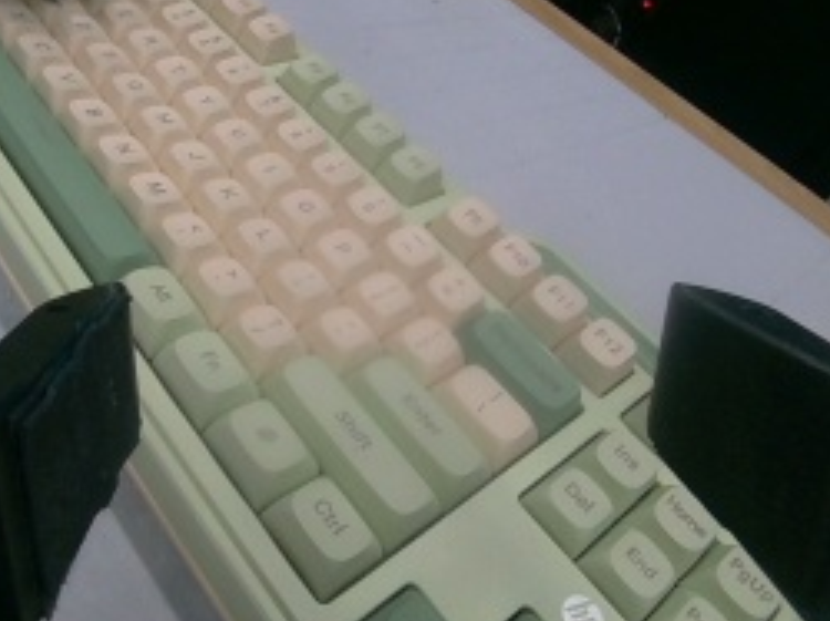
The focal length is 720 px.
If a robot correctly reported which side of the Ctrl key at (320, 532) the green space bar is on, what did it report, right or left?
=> left
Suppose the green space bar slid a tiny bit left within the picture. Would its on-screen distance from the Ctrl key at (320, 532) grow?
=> yes
